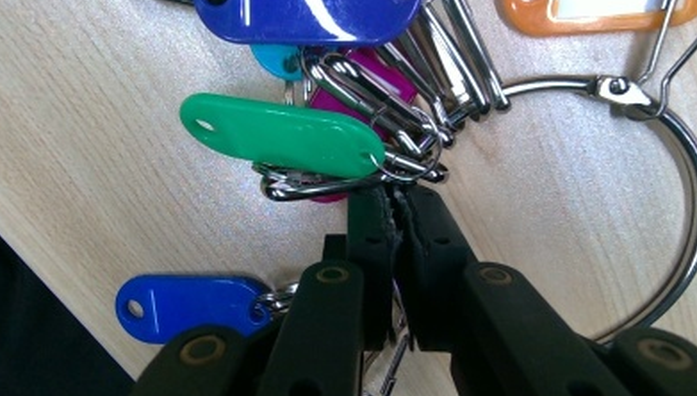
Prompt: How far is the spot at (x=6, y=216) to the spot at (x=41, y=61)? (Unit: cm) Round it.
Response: 5 cm.

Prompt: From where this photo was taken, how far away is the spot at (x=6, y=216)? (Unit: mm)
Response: 114 mm.

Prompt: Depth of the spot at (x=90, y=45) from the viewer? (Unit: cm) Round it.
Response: 10 cm.

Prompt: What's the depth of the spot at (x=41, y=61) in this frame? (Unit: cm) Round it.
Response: 10 cm.

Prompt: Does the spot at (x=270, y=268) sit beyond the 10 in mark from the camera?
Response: No.

